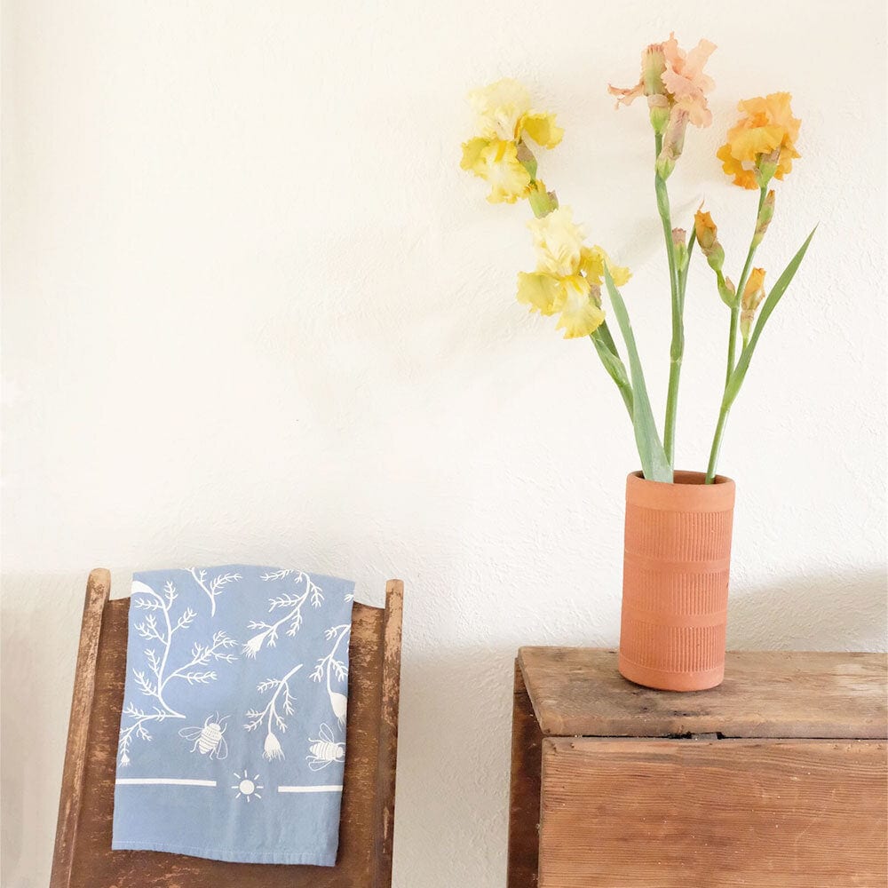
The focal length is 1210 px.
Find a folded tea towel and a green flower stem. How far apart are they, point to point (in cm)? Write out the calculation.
Folded tea towel: at (233, 714), depth: about 146.3 cm
Green flower stem: at (675, 314), depth: about 141.3 cm
Gap in the image plane: about 70.8 cm
Depth gap = 146.3 - 141.3 = 5.0 cm
Distance = sqrt(gap in the image plane^2 + depth gap^2) = sqrt(70.8^2 + 5.0^2) = 71.0 cm
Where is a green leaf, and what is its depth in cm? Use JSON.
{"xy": [640, 396], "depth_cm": 139.0}
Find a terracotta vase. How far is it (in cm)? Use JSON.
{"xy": [675, 582], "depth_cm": 137.8}
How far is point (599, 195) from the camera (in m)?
1.554
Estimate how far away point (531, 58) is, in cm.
153.8
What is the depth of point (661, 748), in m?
1.294
